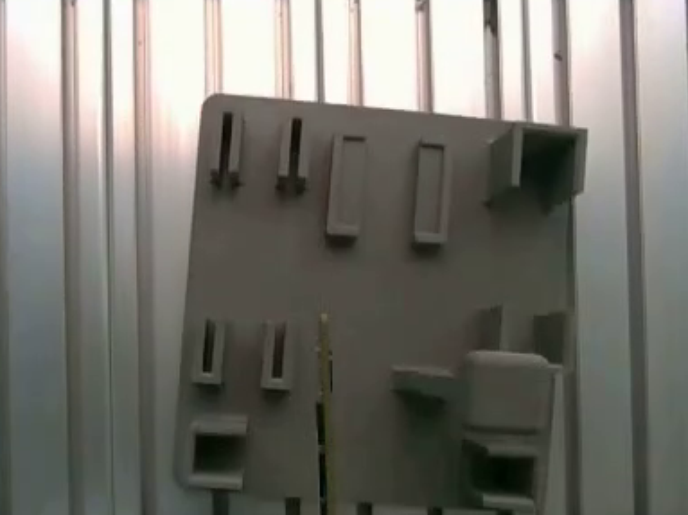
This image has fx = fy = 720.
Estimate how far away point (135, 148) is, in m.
0.396
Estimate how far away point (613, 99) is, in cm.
40.6
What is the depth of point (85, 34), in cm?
39.6
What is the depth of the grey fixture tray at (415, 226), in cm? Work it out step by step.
Real span: about 21.5 cm
Opposite edges: (360, 499), (395, 112)
Span in pixels = sqrt((395 - 360)^2 + (499 - 112)^2) = 389 px
Depth = focal length * real span / span in pixels = 720 * 21.5 / 389 = 39.8 cm
